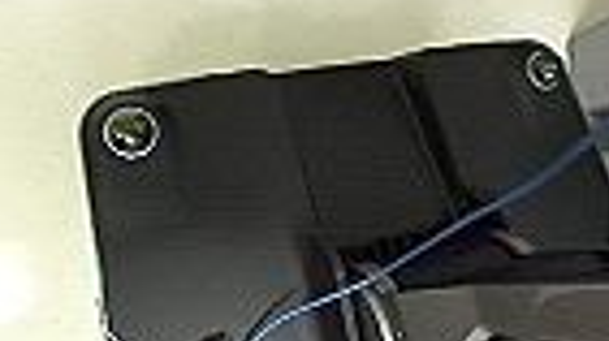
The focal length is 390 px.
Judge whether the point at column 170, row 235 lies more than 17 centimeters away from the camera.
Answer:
yes
